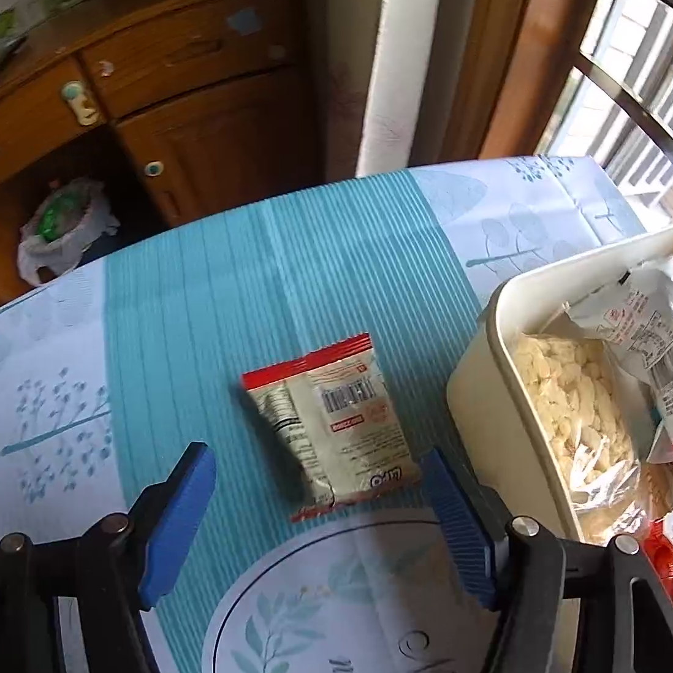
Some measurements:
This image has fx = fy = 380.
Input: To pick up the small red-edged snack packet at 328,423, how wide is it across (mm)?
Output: about 69 mm
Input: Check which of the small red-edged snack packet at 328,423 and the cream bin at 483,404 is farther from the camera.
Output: the small red-edged snack packet
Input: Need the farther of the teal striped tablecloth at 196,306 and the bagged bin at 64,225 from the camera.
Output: the bagged bin
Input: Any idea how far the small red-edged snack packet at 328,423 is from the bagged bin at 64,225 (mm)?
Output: about 1023 mm
